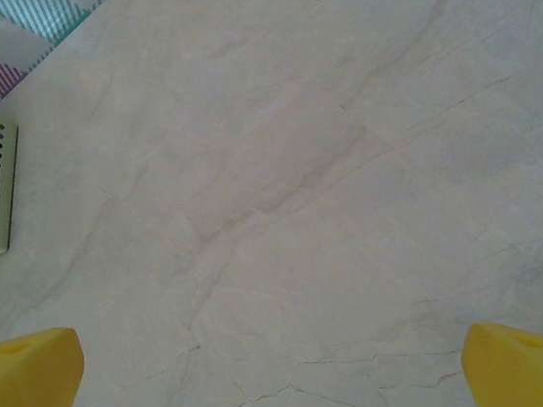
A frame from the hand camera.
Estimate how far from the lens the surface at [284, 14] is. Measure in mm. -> 300 mm
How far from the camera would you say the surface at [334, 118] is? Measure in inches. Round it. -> 10 in
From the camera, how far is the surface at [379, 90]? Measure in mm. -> 245 mm
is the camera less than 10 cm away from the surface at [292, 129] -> no
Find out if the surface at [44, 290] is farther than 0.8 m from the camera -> no
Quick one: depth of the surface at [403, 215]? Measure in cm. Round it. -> 22 cm
